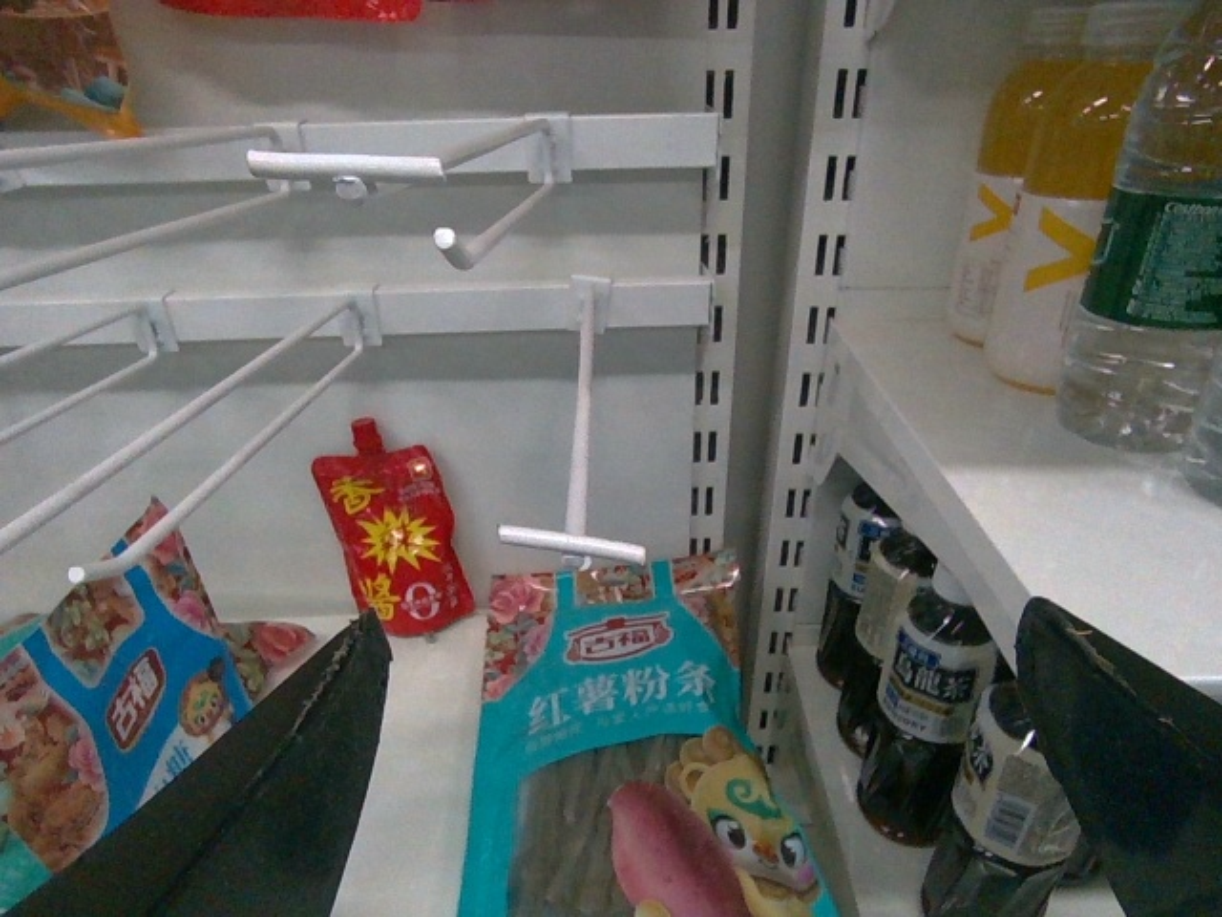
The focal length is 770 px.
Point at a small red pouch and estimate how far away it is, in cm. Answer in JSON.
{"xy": [390, 543], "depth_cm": 57.9}
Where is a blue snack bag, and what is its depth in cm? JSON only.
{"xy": [631, 784], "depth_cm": 42.8}
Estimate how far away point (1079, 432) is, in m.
0.377
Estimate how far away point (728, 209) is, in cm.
50.5
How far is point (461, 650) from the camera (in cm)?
59.4
